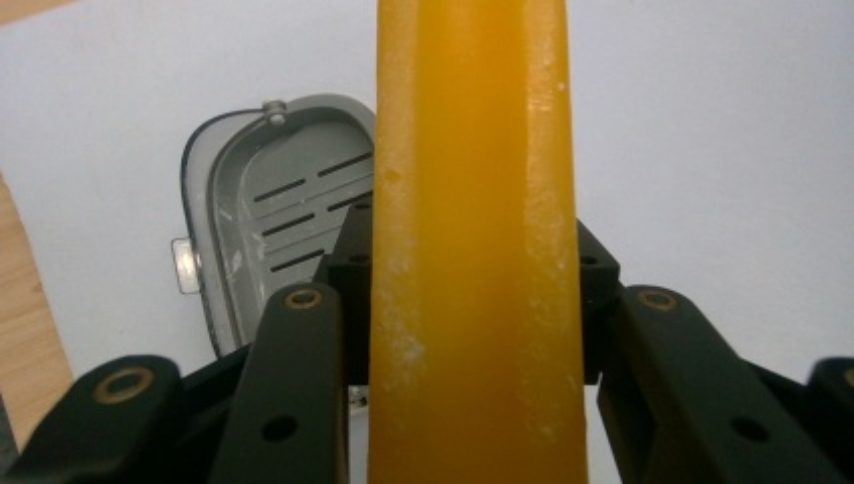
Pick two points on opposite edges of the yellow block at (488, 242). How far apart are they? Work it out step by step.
Real span ≈ 3.4 cm
Edge pixels: (375, 242), (575, 242)
Span in pixels = 575 − 375 = 200 px
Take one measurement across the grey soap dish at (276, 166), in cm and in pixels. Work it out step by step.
Real span ≈ 9.4 cm
Edge pixels: (190, 291), (331, 95)
Span in pixels = √((331 − 190)² + (291 − 95)²) = 241 px
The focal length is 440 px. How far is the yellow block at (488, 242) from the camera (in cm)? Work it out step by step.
Distance = focal length × real span ÷ span in pixels = 440 × 3.4 ÷ 200 = 7.5 cm
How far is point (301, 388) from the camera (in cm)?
5.8
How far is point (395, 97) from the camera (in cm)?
7.8
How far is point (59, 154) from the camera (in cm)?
21.7
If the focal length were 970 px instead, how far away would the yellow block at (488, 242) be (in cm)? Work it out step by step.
Distance = focal length × real span ÷ span in pixels = 970 × 3.4 ÷ 200 = 16.5 cm
